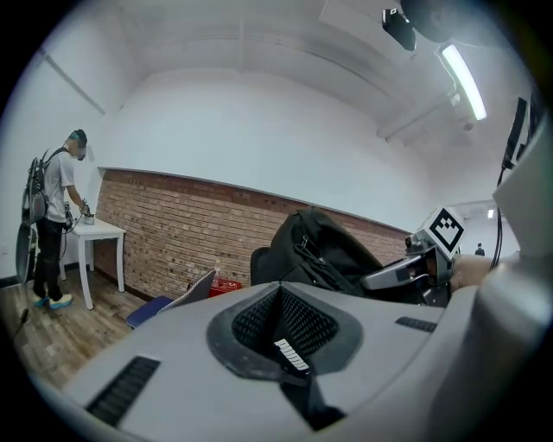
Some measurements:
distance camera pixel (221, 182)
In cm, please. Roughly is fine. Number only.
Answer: 105
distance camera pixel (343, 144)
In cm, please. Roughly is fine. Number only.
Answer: 129
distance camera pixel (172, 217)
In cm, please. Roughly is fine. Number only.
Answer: 107
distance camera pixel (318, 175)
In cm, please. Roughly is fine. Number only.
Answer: 121
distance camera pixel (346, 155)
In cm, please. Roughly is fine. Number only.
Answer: 129
